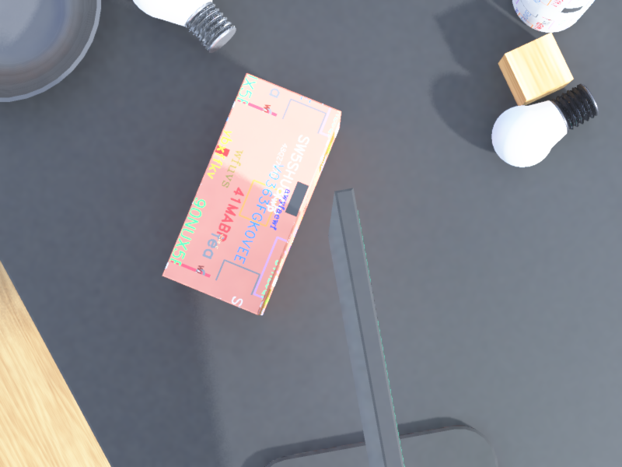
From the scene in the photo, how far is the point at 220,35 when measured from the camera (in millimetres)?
922

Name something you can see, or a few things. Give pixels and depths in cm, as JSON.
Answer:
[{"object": "box", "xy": [253, 194], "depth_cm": 87.7}, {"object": "bulb", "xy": [540, 126], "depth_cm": 91.8}]

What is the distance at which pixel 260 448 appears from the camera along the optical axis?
0.944 m

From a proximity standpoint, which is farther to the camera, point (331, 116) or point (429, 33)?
point (429, 33)

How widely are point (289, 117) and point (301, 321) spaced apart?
15.4cm

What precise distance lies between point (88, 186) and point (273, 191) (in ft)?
0.508

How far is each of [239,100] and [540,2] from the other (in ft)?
0.687

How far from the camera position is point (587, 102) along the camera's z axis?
926 millimetres

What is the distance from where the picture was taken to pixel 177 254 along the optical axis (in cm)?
87.4

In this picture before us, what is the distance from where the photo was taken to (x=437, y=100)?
959 mm

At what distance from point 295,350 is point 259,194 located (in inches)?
5.14

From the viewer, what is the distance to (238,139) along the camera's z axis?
87.9 cm

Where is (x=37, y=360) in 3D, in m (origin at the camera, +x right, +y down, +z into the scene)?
(-0.360, 0.167, 1.783)

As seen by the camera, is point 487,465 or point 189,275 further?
point 487,465

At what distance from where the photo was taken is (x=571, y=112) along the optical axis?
92.7 centimetres

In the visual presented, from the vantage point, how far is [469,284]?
3.119 feet

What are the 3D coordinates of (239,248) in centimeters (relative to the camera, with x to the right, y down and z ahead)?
(-4.6, 1.0, 87.4)
